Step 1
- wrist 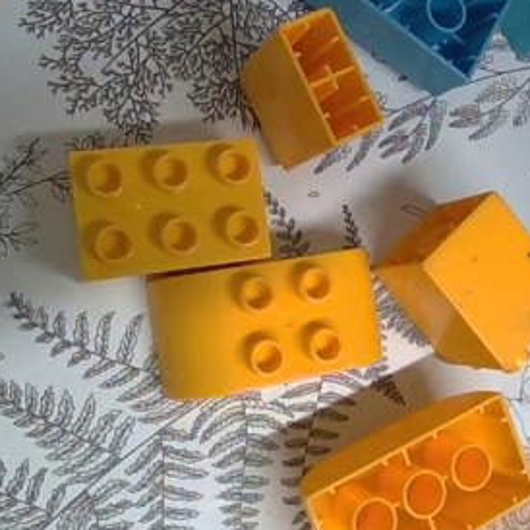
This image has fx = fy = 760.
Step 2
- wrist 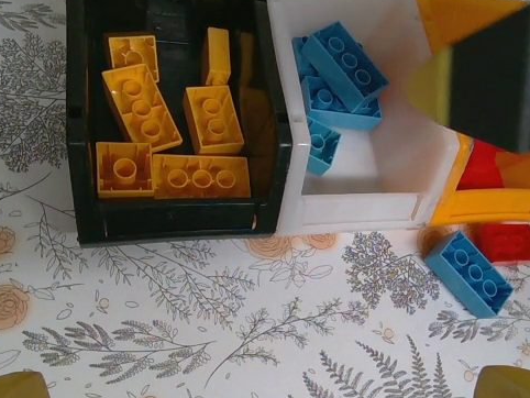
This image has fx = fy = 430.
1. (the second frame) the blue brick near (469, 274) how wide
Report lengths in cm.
3.8 centimetres.
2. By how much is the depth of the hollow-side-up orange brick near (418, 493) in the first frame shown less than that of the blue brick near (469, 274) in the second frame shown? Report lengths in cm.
11.9 centimetres.
